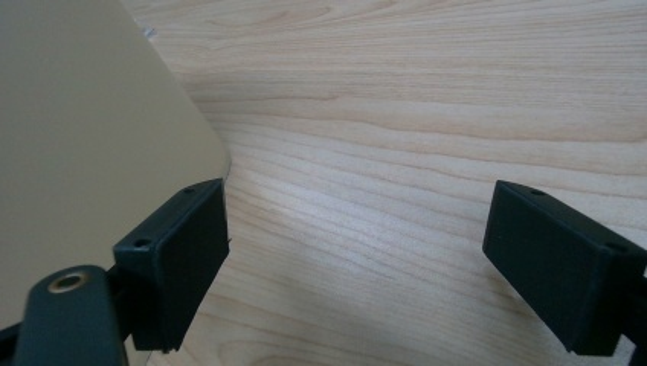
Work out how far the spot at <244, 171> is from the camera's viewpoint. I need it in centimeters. 17.1 centimeters from the camera.
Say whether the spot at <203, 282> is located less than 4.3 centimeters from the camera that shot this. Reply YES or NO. NO
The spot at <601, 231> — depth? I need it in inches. Looks like 2.5 inches.
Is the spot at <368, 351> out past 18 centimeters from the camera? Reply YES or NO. NO
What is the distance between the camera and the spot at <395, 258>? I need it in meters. Approximately 0.117 meters.
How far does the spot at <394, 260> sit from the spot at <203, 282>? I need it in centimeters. Best guess: 6.5 centimeters.
